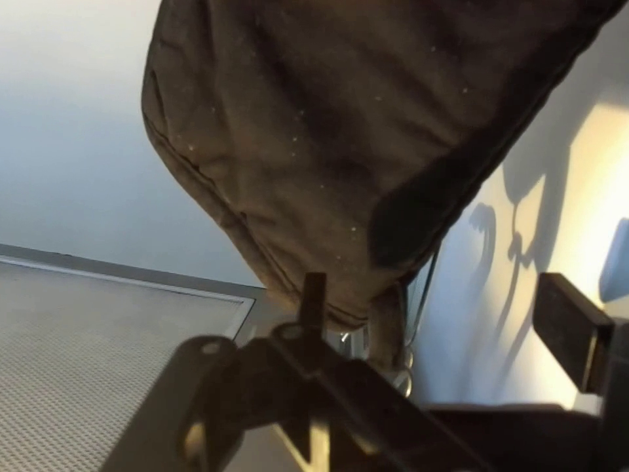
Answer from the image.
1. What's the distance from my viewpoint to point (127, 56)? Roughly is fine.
18 inches
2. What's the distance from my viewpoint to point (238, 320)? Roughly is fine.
17 inches
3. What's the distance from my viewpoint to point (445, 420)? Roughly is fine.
3 inches
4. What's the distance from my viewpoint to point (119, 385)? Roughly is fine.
12 inches
